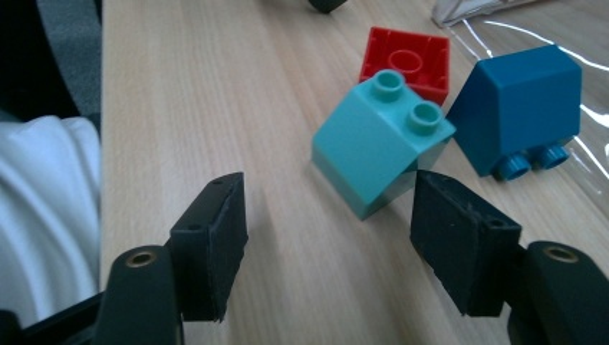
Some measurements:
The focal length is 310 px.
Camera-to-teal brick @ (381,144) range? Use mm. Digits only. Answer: 96
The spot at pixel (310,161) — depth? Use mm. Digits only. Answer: 122
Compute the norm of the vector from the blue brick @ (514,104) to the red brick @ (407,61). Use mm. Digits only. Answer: 41
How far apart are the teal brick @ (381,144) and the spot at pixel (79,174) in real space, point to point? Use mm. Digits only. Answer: 181
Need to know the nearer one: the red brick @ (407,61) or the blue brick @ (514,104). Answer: blue brick
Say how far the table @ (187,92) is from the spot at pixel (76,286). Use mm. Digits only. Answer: 101
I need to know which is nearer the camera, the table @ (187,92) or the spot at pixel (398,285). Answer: spot at pixel (398,285)
